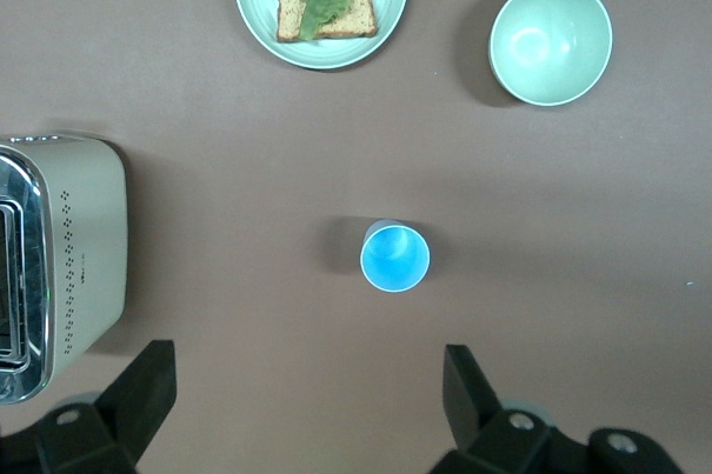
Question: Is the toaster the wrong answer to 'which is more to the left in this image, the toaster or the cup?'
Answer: no

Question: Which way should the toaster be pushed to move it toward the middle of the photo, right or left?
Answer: right

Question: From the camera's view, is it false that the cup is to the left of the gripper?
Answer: yes

